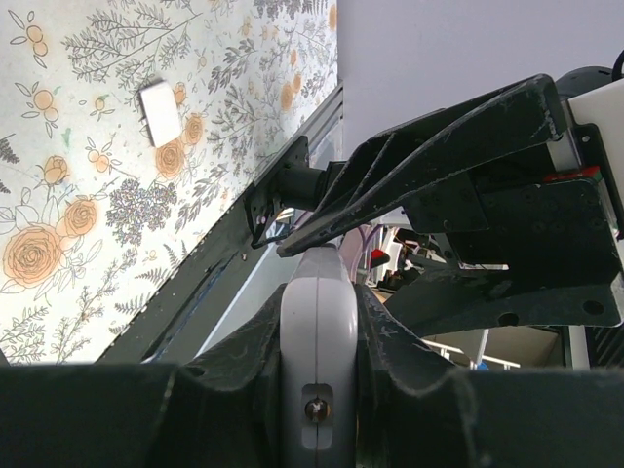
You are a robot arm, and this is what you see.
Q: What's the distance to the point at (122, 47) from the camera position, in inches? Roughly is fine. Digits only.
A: 12
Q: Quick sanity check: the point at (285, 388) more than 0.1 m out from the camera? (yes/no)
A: no
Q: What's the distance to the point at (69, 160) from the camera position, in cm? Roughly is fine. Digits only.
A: 29
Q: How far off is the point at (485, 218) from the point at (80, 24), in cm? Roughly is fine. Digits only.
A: 28
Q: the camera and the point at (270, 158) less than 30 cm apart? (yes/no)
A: no
